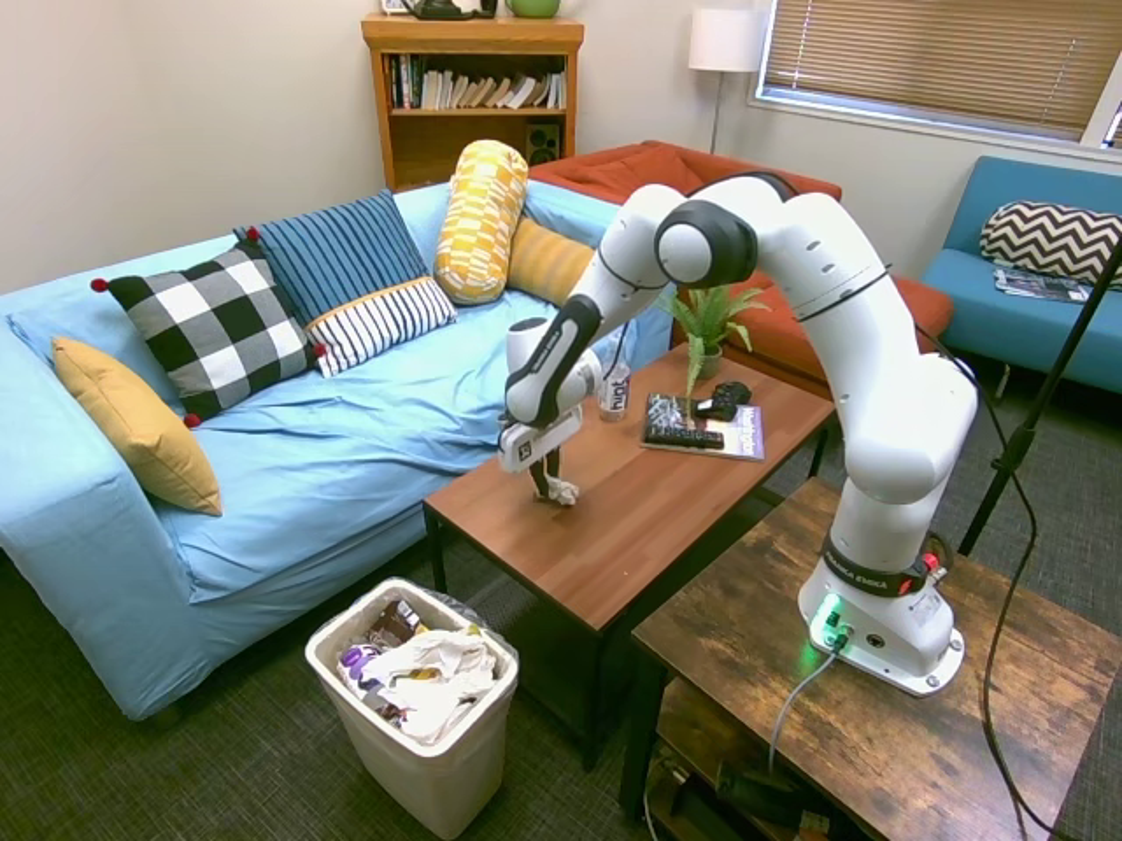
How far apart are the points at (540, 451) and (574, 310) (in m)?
0.365
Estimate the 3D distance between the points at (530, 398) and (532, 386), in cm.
2.0
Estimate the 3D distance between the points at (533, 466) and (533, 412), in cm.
22.5
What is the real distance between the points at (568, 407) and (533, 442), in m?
0.168
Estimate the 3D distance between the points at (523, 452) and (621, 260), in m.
0.431
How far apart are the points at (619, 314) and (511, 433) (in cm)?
34.1
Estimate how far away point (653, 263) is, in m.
0.917
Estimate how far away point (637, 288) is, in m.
0.948
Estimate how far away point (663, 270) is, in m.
0.929
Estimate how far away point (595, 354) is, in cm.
114.7
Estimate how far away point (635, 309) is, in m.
0.978
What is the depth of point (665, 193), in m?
0.889
